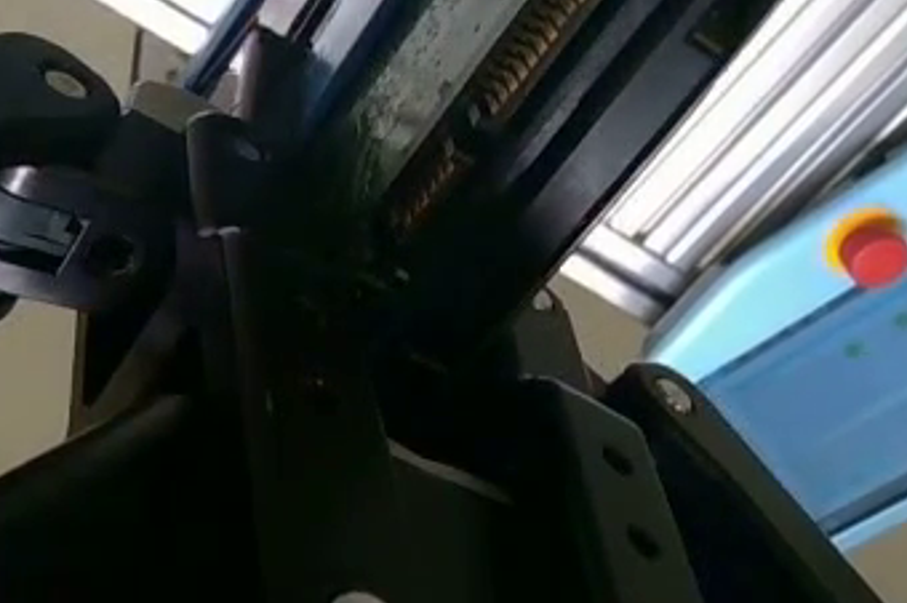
Question: How far does the red button lie from the point of view of this shot?
[A] 1103 millimeters
[B] 1663 millimeters
[C] 486 millimeters
[D] 732 millimeters
Answer: C

Question: Please work out how wide the red button is.
[A] 16 millimeters
[B] 29 millimeters
Answer: B

